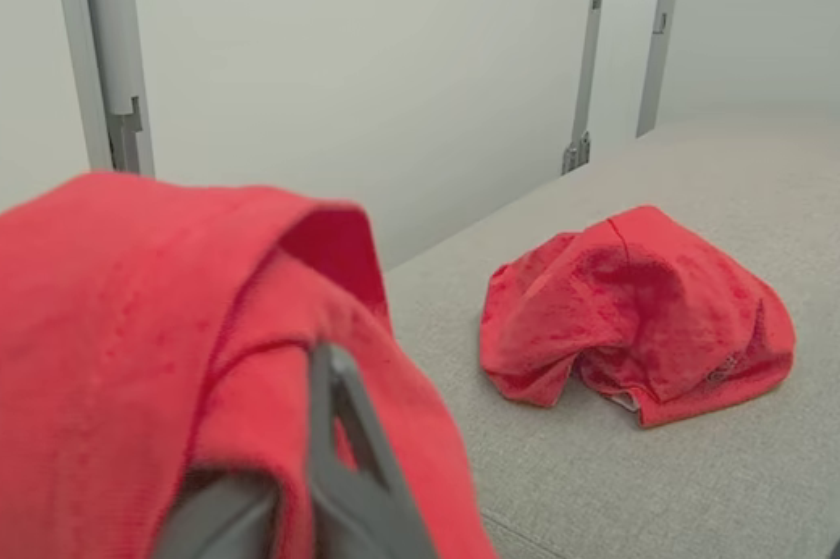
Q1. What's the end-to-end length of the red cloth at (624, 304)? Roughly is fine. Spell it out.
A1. Seven inches

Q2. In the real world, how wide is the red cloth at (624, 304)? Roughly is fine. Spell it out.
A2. Five inches

